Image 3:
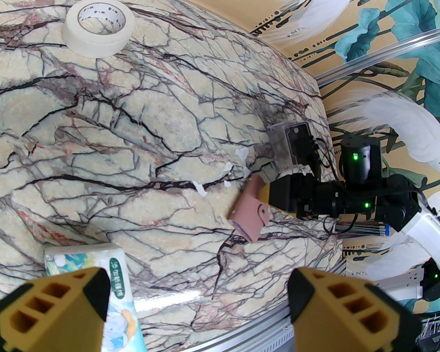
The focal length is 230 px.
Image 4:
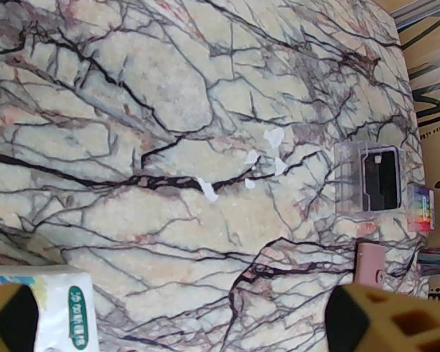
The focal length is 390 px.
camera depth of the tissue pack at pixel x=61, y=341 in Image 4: 21.6 centimetres.
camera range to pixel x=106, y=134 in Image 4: 32.0 centimetres.
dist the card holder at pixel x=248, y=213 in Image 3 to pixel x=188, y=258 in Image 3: 13.5 centimetres.
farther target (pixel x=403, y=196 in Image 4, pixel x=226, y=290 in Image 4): Pixel x=403, y=196 in Image 4.
